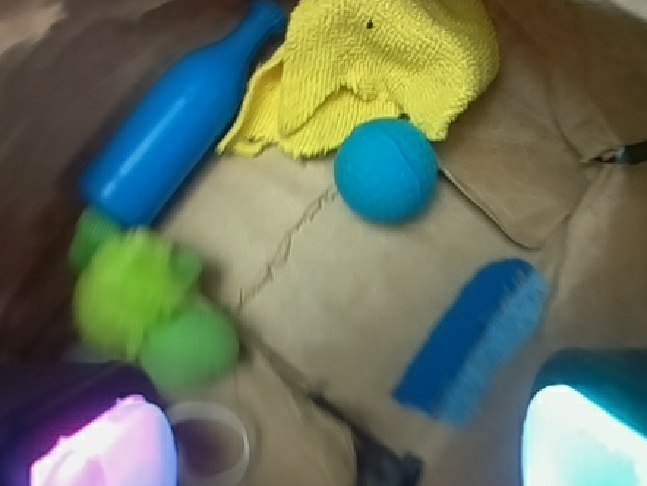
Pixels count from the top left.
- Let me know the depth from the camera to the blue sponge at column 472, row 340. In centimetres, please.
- Approx. 18.2 cm.
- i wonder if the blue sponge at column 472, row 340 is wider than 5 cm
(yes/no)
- No.
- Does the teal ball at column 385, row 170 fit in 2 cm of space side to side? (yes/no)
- No.
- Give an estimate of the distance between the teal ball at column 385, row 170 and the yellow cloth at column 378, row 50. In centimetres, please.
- Approx. 5.3 cm.
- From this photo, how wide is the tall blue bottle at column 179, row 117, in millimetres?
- Approx. 34 mm.
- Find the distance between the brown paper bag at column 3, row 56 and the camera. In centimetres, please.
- Approx. 13.4 cm.
